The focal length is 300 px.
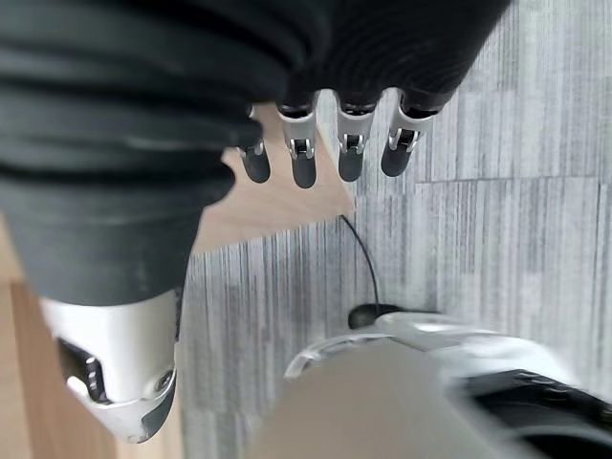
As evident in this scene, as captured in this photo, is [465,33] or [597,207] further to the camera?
[597,207]

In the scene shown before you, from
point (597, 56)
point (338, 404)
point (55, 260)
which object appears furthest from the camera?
point (597, 56)

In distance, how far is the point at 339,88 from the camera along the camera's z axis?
0.09 metres

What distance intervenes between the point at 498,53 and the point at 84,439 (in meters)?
0.92

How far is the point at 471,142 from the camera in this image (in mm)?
552

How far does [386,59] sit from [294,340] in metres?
0.61

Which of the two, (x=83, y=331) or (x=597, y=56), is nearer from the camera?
(x=83, y=331)

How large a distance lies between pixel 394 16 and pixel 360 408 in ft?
0.54

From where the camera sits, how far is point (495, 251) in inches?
21.90

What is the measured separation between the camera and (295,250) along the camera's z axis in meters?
0.62

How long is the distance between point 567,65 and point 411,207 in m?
0.36

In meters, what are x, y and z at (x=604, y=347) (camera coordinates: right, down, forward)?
(0.565, 0.183, 0.536)

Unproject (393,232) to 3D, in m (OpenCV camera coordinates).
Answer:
(0.197, -0.026, 0.587)

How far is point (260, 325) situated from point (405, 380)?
1.639 feet

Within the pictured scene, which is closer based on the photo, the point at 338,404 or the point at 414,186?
the point at 338,404

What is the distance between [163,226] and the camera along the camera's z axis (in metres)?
0.06

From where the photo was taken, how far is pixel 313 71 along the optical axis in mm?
79

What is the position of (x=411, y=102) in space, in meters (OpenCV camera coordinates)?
(0.044, -0.053, 0.112)

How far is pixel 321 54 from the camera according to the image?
0.232 ft

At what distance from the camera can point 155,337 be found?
73mm

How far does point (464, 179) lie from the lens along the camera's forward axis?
1.831 feet

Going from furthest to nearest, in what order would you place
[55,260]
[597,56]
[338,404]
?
[597,56]
[338,404]
[55,260]

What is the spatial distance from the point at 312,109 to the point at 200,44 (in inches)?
3.82
